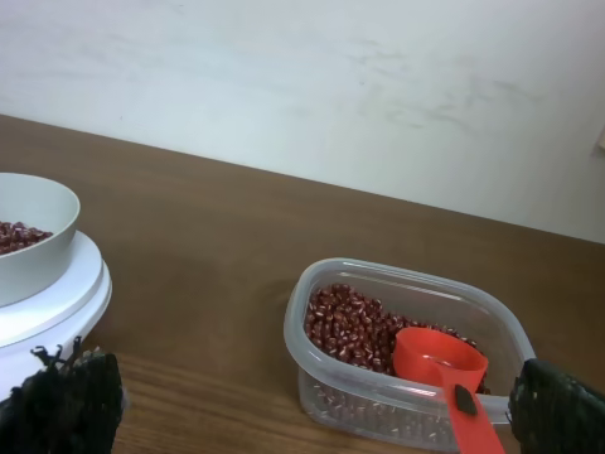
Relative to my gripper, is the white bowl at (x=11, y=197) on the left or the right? Left
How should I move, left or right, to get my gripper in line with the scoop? Right
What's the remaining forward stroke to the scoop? 15.7 centimeters
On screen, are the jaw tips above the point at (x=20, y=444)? Yes
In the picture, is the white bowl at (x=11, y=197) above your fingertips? Yes
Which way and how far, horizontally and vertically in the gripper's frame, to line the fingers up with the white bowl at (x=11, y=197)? Left: 24.0 centimeters / down: 3.8 centimeters
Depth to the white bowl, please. 31.0 centimeters
